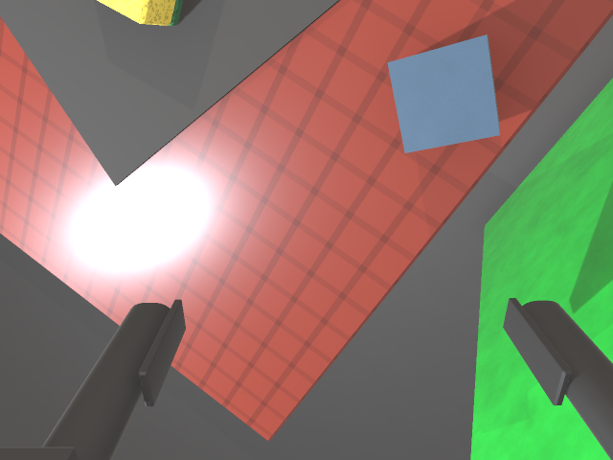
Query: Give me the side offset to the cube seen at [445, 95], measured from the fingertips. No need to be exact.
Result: The side offset from the fingertips to the cube seen at [445, 95] works out to 5 centimeters to the right.
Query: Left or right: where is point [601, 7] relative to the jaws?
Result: Measured against the claw, point [601, 7] lies right.
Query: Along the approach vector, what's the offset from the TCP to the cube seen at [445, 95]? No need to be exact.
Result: Moving straight along its axis, the tool tip reaches the level of the cube seen at [445, 95] after 10 centimeters.
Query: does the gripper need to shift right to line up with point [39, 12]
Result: no
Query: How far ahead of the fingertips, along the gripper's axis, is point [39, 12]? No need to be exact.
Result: The along-axis distance from the fingertips to point [39, 12] works out to 25 centimeters.
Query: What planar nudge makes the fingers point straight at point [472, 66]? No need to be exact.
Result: The lateral and vertical move bringing the gripper in line with point [472, 66] is 6 centimeters to the right and 6 centimeters up.
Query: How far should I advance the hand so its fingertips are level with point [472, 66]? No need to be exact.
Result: Moving straight along its axis, the tool tip reaches the level of point [472, 66] after 10 centimeters.
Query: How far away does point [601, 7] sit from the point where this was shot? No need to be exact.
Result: The estimated depth of point [601, 7] from the camera is 20 centimeters.
